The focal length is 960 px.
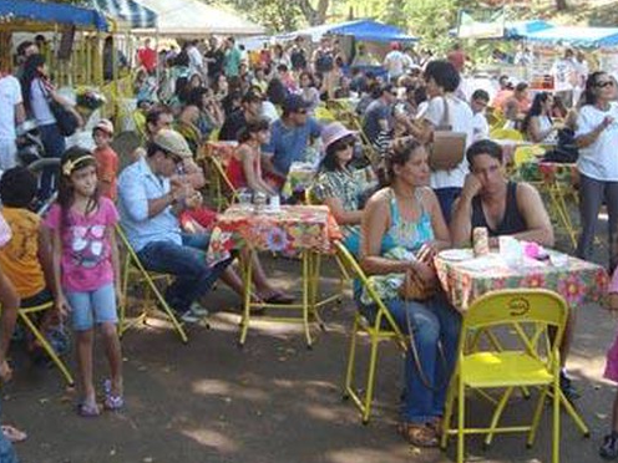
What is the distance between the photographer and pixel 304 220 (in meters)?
5.81

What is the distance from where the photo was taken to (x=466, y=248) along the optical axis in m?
5.07

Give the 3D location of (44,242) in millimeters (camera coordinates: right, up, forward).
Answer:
(-1332, -53, 4801)

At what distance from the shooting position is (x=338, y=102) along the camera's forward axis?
15638 mm

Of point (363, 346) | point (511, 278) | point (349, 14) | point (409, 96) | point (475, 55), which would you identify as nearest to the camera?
point (511, 278)

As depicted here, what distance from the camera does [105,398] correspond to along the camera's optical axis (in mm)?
4979

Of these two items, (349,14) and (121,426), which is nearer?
(121,426)

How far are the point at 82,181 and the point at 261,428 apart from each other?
154 cm

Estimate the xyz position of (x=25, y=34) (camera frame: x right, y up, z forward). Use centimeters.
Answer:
(-528, 368, 1777)

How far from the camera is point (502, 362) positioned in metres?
4.40

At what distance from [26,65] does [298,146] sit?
329cm

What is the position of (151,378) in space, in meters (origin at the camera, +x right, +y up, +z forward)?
(-0.89, -0.84, 5.41)

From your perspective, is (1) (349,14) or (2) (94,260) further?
(1) (349,14)

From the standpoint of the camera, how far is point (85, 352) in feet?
15.8

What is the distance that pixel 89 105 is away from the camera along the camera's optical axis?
13.6m

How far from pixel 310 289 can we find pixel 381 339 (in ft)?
4.79

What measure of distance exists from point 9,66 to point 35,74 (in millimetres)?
7601

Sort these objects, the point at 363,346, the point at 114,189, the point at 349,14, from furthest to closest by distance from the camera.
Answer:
the point at 349,14 > the point at 114,189 > the point at 363,346

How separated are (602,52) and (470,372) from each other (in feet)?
64.3

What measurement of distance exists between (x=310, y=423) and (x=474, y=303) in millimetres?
1249

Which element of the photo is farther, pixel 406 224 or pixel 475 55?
pixel 475 55

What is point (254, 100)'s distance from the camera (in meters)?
10.00

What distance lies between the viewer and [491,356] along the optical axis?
4492 mm
